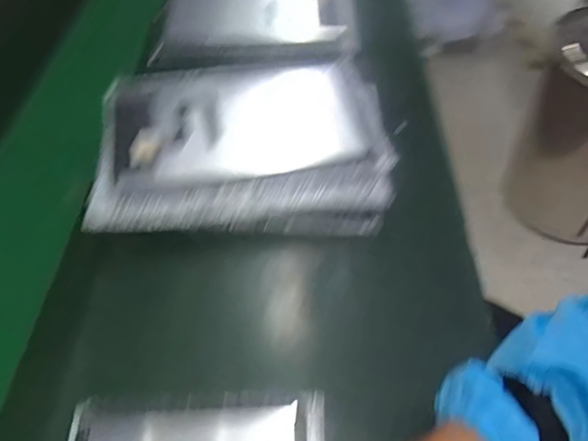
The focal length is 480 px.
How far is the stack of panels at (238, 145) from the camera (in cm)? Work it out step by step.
Endpoints: (99, 153), (396, 153)
Physical span ≈ 31.1 cm
Apparent span = 396 − 99 = 297 px
Depth = focal length × physical span ÷ apparent span = 480 × 31.1 ÷ 297 = 50.3 cm
